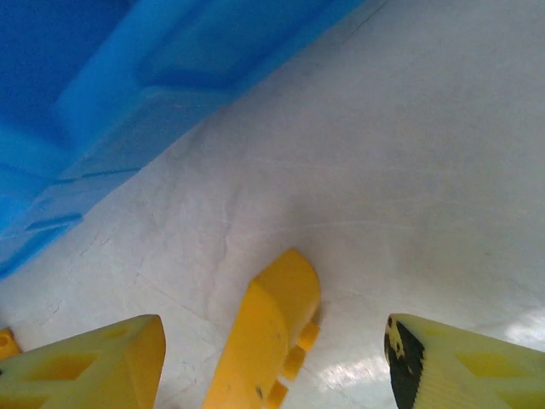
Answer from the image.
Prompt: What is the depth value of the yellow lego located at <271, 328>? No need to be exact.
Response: about 96 millimetres

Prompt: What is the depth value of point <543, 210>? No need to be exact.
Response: about 89 millimetres

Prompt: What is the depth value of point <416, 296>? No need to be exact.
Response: about 108 millimetres

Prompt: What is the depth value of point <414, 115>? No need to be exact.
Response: about 97 millimetres

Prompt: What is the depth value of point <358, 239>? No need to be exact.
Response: about 112 millimetres

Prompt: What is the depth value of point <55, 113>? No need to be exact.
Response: about 79 millimetres

